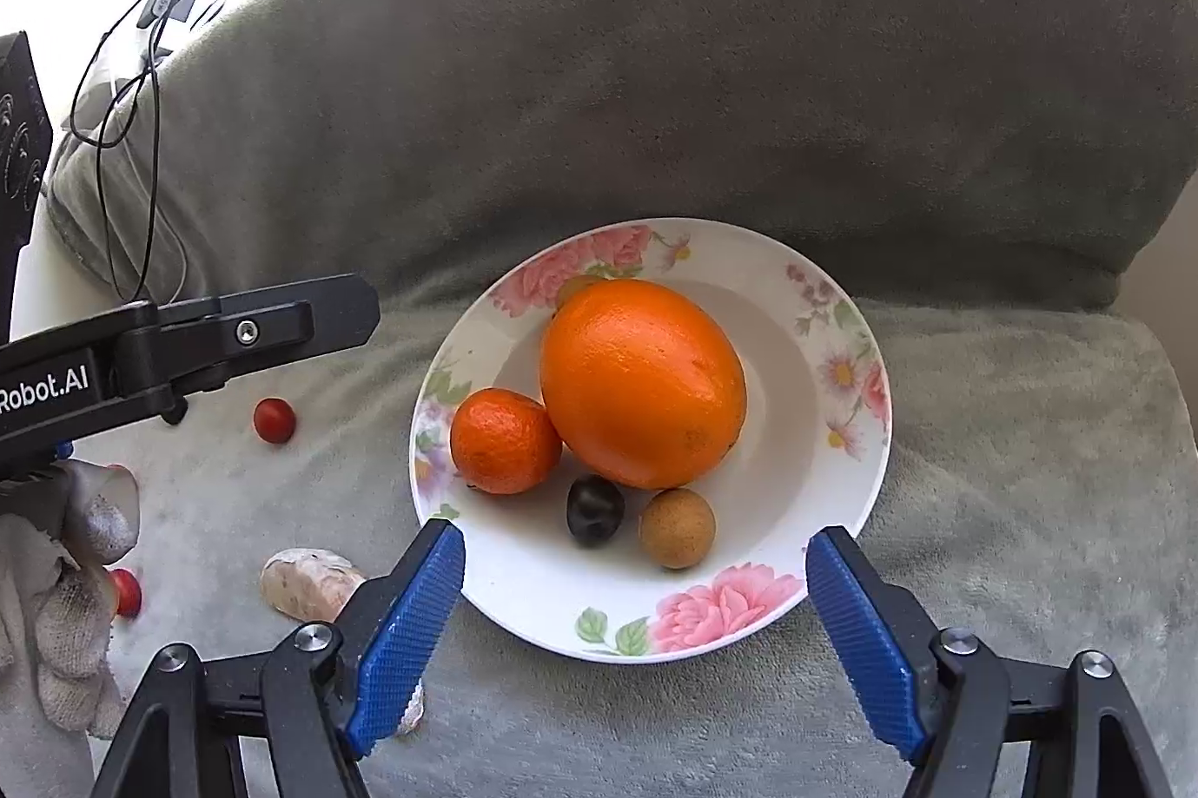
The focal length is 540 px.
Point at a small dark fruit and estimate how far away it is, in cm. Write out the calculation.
Position in the image: (596, 501)
Opposite edges: (566, 510), (624, 510)
Apparent span = 624 - 566 = 58 px
Real span ~ 2.0 cm
Distance from the camera = focal length * real span / apparent span = 540 * 2.0 / 58 = 18.6 cm
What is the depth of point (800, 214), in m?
0.21
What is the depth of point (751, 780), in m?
0.14
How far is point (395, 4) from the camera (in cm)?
15.5
